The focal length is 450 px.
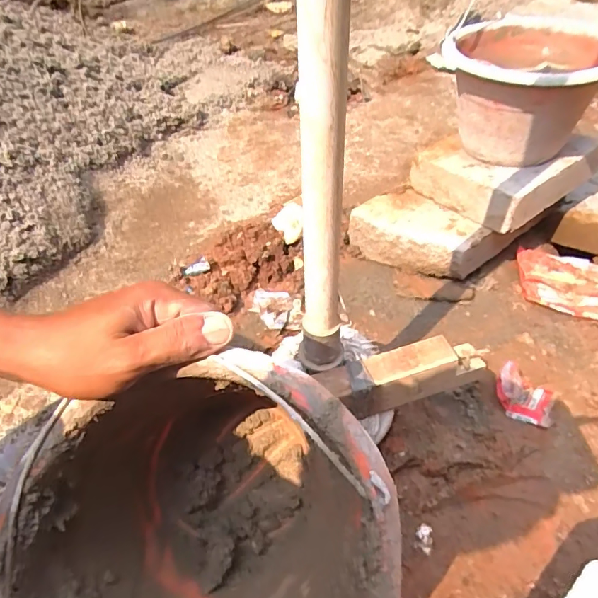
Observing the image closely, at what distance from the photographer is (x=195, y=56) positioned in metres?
1.247

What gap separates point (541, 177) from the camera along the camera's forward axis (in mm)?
681

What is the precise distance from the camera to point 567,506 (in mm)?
525

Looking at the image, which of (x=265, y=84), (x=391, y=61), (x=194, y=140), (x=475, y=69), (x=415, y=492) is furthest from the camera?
(x=391, y=61)

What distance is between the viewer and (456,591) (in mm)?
474

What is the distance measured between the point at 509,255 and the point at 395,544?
0.747 metres

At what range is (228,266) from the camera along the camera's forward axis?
0.757m

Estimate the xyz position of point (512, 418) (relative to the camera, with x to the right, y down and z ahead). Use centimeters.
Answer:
(27.8, 15.3, 60.2)

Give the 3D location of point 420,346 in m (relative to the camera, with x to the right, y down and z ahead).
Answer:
(0.135, 0.052, 0.511)

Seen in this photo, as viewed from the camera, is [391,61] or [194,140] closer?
[194,140]

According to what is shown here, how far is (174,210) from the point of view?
2.873ft

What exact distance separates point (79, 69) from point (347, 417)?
38.65 inches

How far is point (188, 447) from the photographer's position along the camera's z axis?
0.447m

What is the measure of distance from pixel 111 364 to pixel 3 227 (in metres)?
0.556

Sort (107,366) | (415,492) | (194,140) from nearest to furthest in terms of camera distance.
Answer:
(107,366), (415,492), (194,140)

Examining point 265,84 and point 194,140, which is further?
point 265,84

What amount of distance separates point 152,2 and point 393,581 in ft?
5.624

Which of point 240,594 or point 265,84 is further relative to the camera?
point 265,84

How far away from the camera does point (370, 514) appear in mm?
288

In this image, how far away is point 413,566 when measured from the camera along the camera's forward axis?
0.496 m

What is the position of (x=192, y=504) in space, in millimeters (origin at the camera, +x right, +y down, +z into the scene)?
(-99, 189, 428)

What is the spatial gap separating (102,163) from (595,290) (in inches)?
35.90

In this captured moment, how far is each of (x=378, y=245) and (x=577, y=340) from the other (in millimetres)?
330
